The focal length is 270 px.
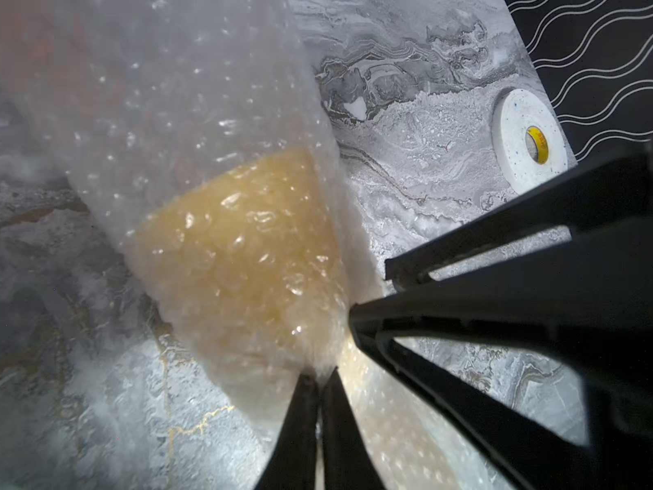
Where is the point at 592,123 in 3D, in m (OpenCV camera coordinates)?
(0.370, -0.158, 0.379)

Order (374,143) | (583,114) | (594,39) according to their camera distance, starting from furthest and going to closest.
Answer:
1. (583,114)
2. (594,39)
3. (374,143)

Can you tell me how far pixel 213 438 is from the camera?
15.1cm

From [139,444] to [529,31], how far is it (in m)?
0.584

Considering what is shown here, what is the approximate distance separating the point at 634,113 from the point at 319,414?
0.512 meters

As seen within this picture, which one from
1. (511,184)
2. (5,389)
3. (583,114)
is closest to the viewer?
(5,389)

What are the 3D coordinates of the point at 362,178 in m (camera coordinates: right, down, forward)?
(0.028, -0.049, 0.211)

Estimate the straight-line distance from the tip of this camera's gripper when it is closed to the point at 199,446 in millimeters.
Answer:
98

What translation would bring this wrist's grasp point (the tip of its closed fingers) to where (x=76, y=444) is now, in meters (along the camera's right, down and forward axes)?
(-0.113, 0.038, 0.030)

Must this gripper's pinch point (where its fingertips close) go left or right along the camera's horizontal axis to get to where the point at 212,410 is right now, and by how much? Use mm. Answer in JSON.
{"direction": "left", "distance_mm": 61}

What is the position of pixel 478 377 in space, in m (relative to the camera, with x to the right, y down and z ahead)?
(0.129, 0.105, 0.240)

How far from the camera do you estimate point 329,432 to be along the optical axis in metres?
0.069

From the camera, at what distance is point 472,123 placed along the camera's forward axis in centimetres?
27.9

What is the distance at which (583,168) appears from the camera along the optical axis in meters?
0.077

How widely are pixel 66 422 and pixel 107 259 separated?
0.230 feet

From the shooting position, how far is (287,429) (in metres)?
0.070

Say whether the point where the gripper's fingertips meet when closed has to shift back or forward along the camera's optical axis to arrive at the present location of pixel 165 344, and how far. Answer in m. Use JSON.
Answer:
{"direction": "forward", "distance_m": 0.048}

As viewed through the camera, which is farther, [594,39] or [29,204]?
[594,39]

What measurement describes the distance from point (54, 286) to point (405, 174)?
23.4 centimetres

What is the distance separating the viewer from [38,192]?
0.129 m

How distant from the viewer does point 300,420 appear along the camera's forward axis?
7.2cm

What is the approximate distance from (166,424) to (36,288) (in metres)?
0.086

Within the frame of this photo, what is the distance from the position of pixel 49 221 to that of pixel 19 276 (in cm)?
2.6

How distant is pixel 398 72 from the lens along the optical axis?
240 mm

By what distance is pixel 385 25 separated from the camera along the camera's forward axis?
23.8 centimetres

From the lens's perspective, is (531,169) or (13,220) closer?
(13,220)
